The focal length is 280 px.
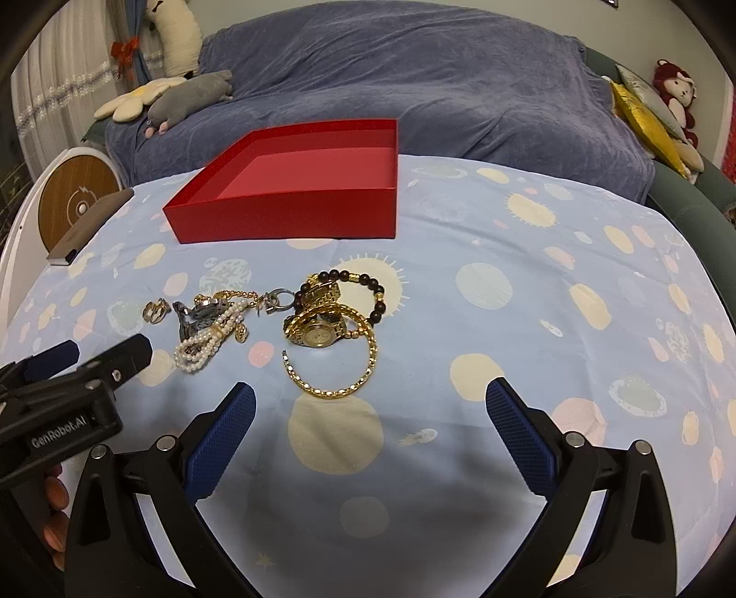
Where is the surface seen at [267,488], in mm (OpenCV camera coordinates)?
(-53, 101, 119)

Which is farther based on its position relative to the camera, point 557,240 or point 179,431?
point 557,240

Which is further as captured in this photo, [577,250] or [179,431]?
[577,250]

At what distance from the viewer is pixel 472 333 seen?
181 mm

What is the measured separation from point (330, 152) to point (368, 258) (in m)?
0.26

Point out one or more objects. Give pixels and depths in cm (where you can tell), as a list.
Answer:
- white pearl strand (207,343)
- gold wristwatch (318,333): 17.1 cm

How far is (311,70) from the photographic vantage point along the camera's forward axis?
2.935 ft

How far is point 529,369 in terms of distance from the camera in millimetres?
160

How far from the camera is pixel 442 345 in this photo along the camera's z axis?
17.6 cm

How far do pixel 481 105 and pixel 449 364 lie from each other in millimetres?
886

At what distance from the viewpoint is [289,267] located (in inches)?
8.99

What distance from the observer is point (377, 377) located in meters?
0.16

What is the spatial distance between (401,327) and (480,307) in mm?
61

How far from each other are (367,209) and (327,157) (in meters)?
0.22

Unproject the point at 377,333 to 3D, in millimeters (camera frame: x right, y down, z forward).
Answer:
(6, 23, 184)

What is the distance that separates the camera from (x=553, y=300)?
0.639ft

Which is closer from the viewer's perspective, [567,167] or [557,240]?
[557,240]

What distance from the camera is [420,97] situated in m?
0.69
